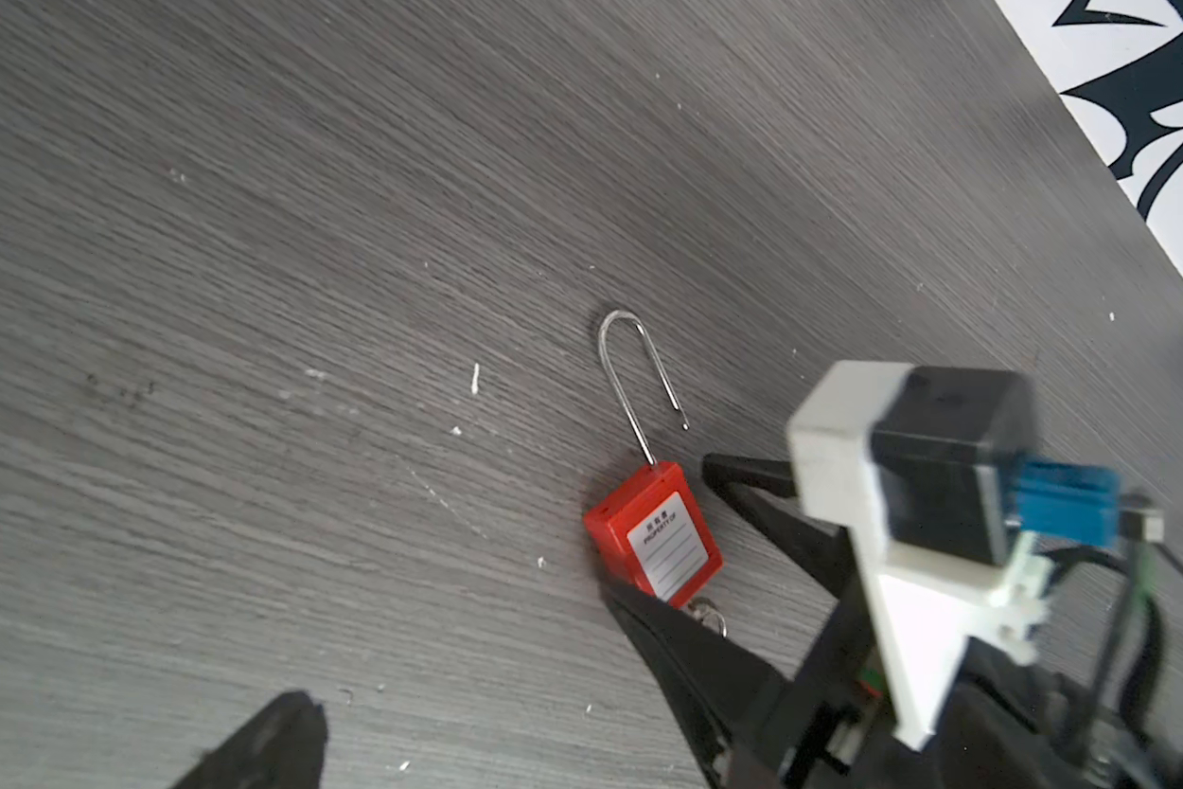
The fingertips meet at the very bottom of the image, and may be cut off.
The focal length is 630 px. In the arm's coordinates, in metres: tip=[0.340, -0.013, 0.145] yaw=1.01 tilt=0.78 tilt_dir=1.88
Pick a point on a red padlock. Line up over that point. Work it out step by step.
Red padlock: pixel (650, 529)
Going straight down, the gripper lands at: (391, 574)
Offset right in the image ~ 0.089 m
Offset up in the image ~ 0.010 m
Image right, in the arm's axes = (cos(yaw), sin(yaw)) = (cos(1.01), sin(1.01)) = (0.532, 0.847)
Image up, in the arm's axes = (-sin(yaw), cos(yaw)) = (-0.847, 0.532)
Move = offset right * image right + offset up * image up = 0.089 * (0.532, 0.847) + 0.010 * (-0.847, 0.532) = (0.039, 0.081) m
Target = tip + move = (0.340, -0.013) + (0.039, 0.081) = (0.379, 0.068) m
Length of the move = sqrt(0.039**2 + 0.081**2) = 0.090 m
Lined up to begin with (within 0.02 m)? 0.090 >= 0.02, so no
